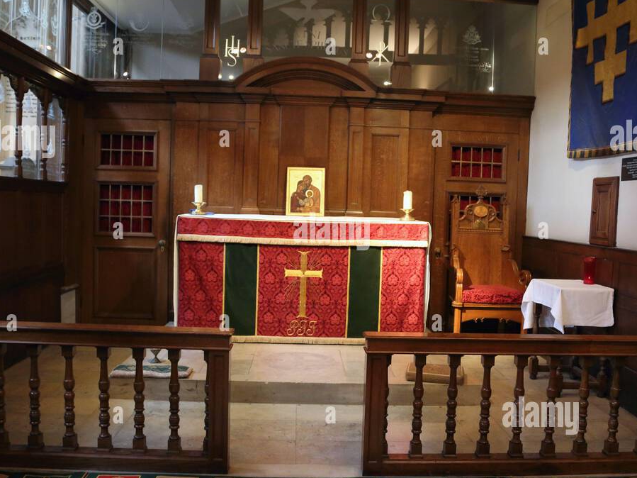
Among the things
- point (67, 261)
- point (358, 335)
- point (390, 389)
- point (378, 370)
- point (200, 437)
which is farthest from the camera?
point (67, 261)

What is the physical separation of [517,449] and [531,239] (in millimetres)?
3806

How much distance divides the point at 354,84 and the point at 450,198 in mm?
1630

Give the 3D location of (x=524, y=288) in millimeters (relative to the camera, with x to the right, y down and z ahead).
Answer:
(2003, 487, 5797)

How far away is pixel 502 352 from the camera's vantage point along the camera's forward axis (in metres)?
2.89

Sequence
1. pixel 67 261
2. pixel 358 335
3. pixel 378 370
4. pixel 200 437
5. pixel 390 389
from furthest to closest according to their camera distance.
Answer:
pixel 67 261
pixel 358 335
pixel 390 389
pixel 200 437
pixel 378 370

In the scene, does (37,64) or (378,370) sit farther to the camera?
(37,64)

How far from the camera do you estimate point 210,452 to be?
2.88 metres

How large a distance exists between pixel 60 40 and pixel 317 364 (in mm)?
4390

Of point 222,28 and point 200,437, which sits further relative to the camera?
point 222,28

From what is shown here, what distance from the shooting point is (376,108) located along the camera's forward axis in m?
6.52

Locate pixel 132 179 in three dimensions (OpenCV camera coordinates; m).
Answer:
(-2.02, -0.65, 6.65)

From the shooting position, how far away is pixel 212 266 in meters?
5.27

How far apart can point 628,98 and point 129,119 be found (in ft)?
15.9

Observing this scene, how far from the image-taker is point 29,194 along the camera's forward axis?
5403mm

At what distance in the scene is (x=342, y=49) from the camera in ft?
21.7

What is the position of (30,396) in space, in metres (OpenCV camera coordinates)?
(-1.39, 0.77, 2.93)

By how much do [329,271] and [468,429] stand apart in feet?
6.48

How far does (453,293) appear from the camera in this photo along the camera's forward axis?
641 cm

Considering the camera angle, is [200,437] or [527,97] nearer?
[200,437]

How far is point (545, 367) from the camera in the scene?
16.7ft

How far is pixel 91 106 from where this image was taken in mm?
6614

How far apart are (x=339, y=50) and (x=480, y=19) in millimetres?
1751
